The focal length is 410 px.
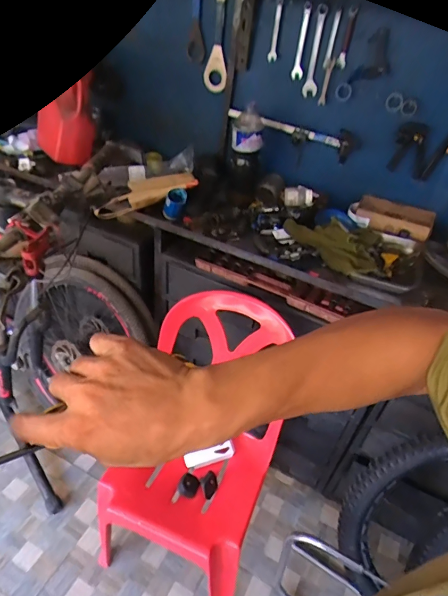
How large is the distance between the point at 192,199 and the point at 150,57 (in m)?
0.519

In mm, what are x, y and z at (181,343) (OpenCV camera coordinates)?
(-148, 162, 1450)

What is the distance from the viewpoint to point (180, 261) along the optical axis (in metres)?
1.262

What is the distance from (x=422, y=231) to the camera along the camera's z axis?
1.152 meters

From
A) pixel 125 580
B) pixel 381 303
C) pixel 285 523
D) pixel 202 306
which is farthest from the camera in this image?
pixel 285 523

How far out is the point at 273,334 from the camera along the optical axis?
108.3 centimetres

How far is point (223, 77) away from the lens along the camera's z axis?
1274 millimetres

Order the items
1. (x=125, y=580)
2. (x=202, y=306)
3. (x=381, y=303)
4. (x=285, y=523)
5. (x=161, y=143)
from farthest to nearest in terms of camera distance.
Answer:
(x=161, y=143)
(x=285, y=523)
(x=125, y=580)
(x=202, y=306)
(x=381, y=303)

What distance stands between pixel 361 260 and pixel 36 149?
3.752 ft

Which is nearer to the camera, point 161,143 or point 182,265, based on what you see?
point 182,265

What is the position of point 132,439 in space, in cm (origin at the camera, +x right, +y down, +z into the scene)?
(-6.5, 10.0, 29.0)

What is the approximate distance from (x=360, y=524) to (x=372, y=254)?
73.7 cm

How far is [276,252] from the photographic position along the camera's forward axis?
114.8cm

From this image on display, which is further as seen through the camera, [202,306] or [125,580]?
[125,580]

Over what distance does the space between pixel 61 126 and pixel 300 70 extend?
0.752 metres

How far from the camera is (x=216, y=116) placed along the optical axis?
1.371 m

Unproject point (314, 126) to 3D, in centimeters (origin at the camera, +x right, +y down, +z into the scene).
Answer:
(26.7, -50.7, 123.2)

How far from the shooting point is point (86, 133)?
1.324 meters

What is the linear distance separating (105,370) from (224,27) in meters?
1.232

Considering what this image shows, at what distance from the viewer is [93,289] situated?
4.468 feet

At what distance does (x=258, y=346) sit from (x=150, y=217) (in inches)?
18.52

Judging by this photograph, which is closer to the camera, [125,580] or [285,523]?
[125,580]

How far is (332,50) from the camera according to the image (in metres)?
1.127
